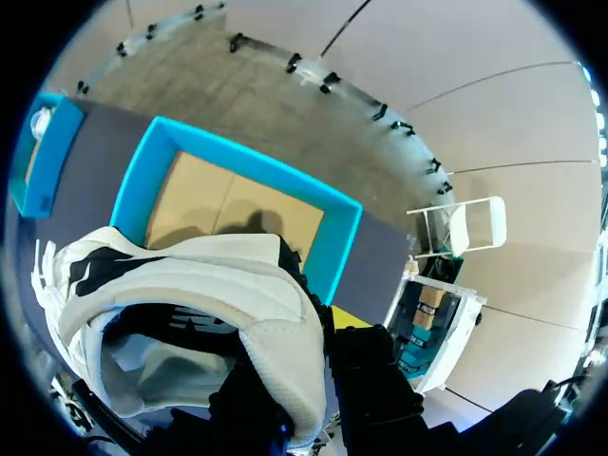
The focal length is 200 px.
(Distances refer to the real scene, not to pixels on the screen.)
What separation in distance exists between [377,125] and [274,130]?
2.898ft

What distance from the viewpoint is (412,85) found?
40.09 inches

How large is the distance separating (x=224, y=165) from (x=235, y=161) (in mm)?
60

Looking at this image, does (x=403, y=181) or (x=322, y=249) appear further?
(x=403, y=181)

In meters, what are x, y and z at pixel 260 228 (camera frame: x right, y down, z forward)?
(-0.115, -0.011, 0.397)

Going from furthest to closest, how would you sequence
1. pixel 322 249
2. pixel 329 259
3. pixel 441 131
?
pixel 441 131 > pixel 322 249 > pixel 329 259

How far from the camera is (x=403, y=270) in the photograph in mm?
579

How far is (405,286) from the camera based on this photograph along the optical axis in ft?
4.76

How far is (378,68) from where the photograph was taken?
996mm

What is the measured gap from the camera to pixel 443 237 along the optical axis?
74.37 inches

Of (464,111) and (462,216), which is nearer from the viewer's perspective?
(464,111)

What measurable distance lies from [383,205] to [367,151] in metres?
0.44

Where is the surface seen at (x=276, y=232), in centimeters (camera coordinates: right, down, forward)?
(-8.4, -0.3, 41.1)

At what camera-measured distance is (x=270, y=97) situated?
1104 mm

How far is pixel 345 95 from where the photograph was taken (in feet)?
4.33

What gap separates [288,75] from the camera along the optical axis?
1.14 m

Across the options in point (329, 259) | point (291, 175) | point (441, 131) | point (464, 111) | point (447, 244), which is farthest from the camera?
point (447, 244)

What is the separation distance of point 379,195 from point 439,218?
0.90 meters

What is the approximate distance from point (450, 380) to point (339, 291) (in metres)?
1.65

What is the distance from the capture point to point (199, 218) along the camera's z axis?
0.35 metres

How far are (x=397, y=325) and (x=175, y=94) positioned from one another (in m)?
2.35

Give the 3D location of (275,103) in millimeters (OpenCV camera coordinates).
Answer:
(-284, -881, 1120)

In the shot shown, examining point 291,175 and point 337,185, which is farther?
point 337,185
